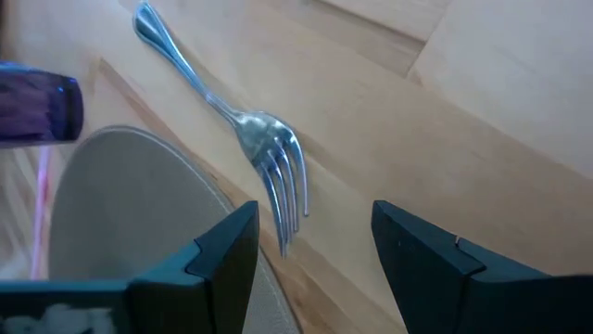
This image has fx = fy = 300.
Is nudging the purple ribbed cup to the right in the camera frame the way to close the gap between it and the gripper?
yes
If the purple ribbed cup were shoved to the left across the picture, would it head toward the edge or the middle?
the edge
